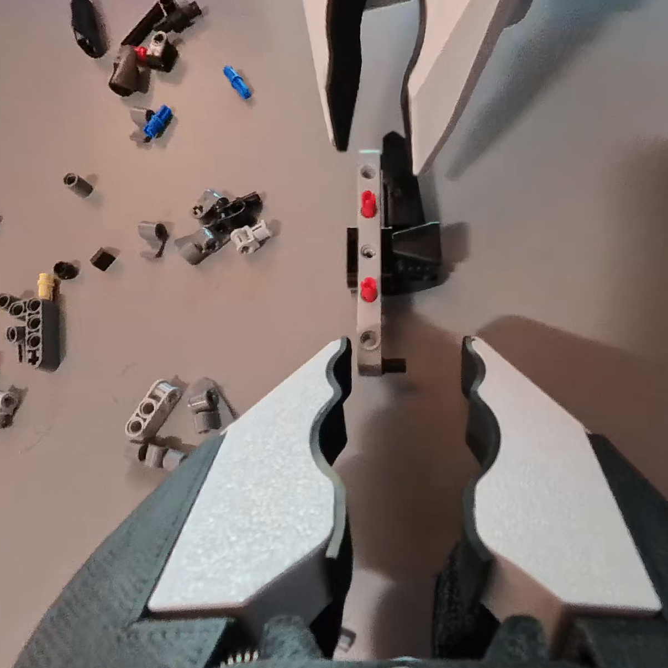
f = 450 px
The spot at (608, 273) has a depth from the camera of 15cm.
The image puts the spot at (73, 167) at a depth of 24cm.
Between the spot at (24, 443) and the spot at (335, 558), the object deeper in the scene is the spot at (24, 443).
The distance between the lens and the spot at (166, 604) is 6cm.
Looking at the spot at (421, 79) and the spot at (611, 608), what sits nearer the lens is the spot at (611, 608).
